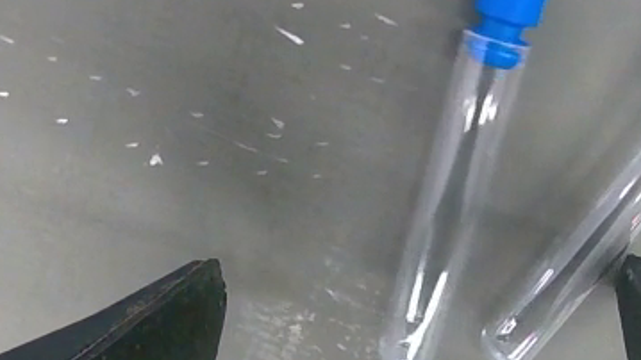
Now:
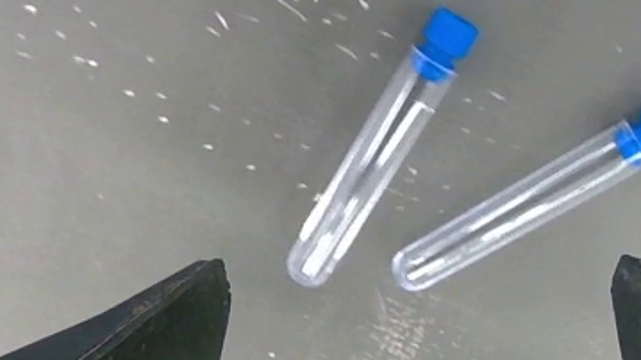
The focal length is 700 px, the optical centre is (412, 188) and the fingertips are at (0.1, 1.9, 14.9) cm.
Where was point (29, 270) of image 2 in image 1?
out of view
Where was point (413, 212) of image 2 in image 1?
[280, 180]
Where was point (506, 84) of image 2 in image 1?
[395, 3]
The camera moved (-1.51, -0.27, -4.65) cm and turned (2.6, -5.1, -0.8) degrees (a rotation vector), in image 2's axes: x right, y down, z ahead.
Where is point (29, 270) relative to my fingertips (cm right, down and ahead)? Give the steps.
Same point in image 1: out of view, so can't triangulate
Estimated depth ≈ 22.9 cm
Right of the camera ≈ -12.7 cm
Down from the camera ≈ 2.7 cm
From the fingertips = (right, down, depth) − fingertips = (-12.7, 2.7, 22.9) − (0.1, 1.9, 14.9) = (-12.8, 0.8, 8.0) cm
Would closing now pinch that exact spot? no
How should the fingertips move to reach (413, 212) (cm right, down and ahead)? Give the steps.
Same point in image 1: (280, 180)
Lens distortion: small
Corrected for the turn = (280, 180) rotated by (-2.6, 5.1, 0.8) degrees = (343, 210)
Disparity in x = 343 − 413 = -70 px
Pixels from centre = 343 − 412 = -69 px
Depth = (focal length × move right − pixels from centre × move ahead) ÷ disparity = (700 × (-1.51) − (-69) × (-4.65)) ÷ (-70) = (-1057 − 320.85) ÷ (-70) = -1377.85 ÷ (-70) = 19.7 cm
Right of the camera = (x − centre x) × depth ÷ focal length = (413 − 412) × 19.7 ÷ 700 = 0.0 cm
Down from the camera = (y − centre y) × depth ÷ focal length = (212 − 188) × 19.7 ÷ 700 = 0.7 cm
From the fingertips = (right, down, depth) − fingertips = (0.0, 0.7, 19.7) − (0.1, 1.9, 14.9) = (-0.1, -1.2, 4.8) cm
Would closing now pinch that exact spot? no
